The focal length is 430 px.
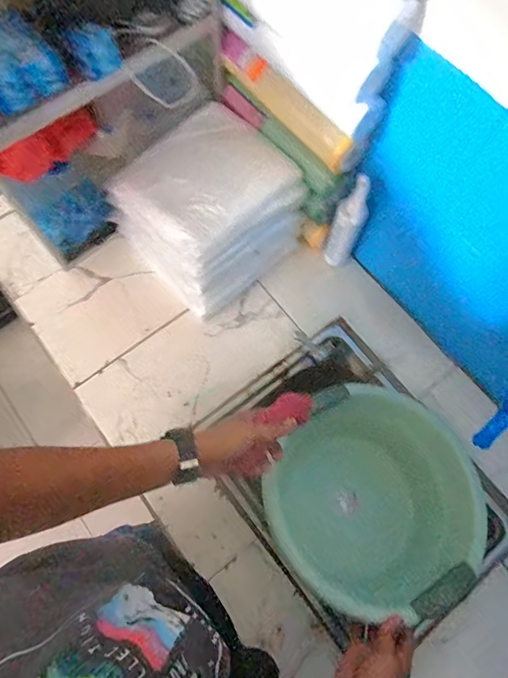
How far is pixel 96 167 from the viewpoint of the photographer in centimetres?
75.6

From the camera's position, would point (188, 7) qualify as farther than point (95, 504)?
Yes

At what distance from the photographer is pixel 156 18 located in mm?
612

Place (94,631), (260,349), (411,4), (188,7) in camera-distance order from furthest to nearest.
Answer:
(260,349) > (188,7) > (411,4) > (94,631)

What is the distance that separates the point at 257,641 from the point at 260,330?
20.34 inches

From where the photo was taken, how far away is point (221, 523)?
0.710 meters

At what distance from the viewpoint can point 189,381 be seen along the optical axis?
0.792 m

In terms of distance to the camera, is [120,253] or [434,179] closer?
[434,179]

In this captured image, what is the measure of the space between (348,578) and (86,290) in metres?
0.705

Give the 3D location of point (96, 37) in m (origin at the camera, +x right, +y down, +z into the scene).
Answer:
(-0.208, -0.397, 0.567)

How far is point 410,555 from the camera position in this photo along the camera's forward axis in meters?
0.669

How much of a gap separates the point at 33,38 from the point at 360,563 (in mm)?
883

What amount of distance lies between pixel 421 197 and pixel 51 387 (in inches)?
54.91

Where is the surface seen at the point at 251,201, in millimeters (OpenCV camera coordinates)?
(-3, -219, 684)

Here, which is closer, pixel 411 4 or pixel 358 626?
pixel 411 4

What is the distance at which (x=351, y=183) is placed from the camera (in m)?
0.707

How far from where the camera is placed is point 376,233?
2.510ft

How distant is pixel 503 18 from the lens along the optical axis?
17.71 inches

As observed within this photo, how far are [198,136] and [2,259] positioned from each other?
464 millimetres

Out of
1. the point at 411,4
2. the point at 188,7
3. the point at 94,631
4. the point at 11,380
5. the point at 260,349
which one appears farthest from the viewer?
the point at 11,380

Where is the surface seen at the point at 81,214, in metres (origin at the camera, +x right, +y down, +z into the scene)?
(-0.330, -0.237, 0.816)

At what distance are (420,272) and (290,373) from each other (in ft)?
0.984

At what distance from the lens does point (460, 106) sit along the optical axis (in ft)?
1.802
